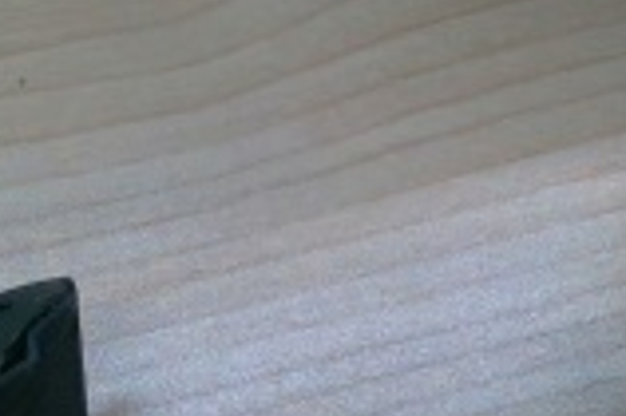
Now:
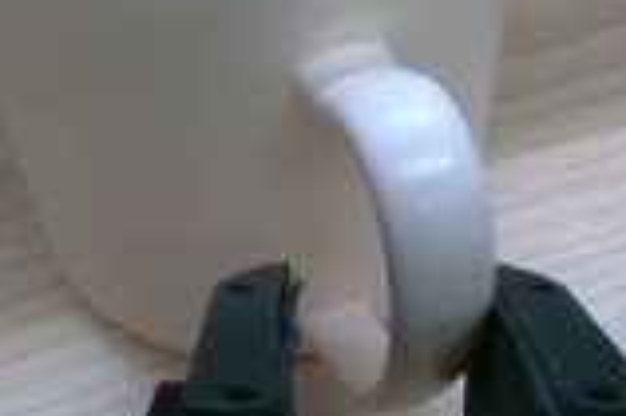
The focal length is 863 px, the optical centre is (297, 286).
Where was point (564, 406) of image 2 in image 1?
on the gripper
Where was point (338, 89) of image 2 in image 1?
out of view
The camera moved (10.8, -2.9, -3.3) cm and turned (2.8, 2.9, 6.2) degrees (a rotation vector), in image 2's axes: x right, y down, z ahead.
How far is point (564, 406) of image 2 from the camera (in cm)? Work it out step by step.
Match in image 1: it moves with the camera, so can't triangulate
Depth: about 7.4 cm
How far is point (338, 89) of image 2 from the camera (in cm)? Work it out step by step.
Match in image 1: out of view, so can't triangulate
Depth: about 8.6 cm
